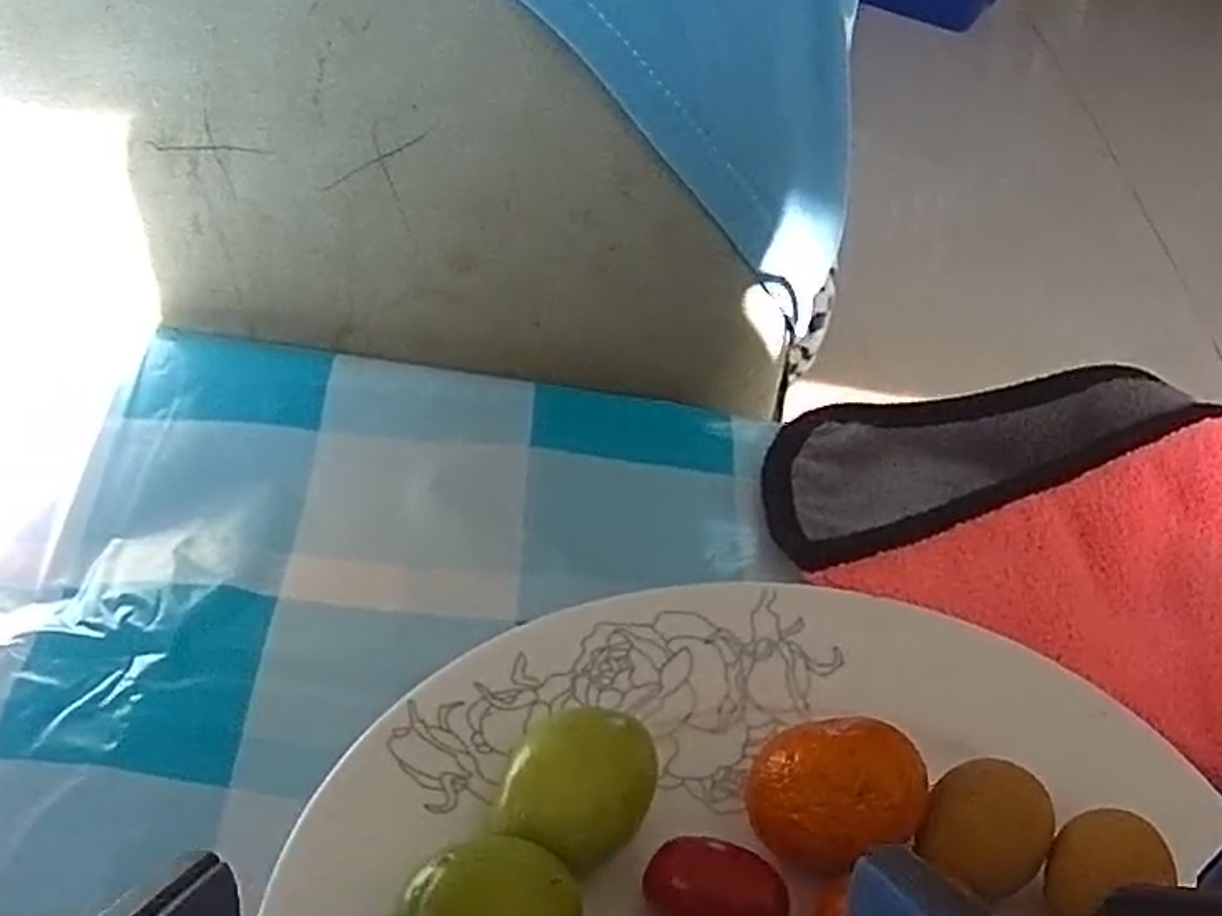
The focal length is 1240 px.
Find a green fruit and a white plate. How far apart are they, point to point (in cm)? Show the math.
Green fruit: at (581, 788), depth ≈ 22.4 cm
White plate: at (348, 888), depth ≈ 21.9 cm
Gap across the image ≈ 4.6 cm
Depth gap = 22.4 - 21.9 = 0.5 cm
Straight-line distance = √(gap across the image² + depth gap²) = √(4.6² + 0.5²) = 4.6 cm
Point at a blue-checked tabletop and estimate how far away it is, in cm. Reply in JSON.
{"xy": [215, 622], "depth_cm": 28.1}
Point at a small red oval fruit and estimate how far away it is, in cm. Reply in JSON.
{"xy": [717, 891], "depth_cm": 21.8}
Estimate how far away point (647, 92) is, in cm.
28.8
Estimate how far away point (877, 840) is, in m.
0.220
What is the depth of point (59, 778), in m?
0.245
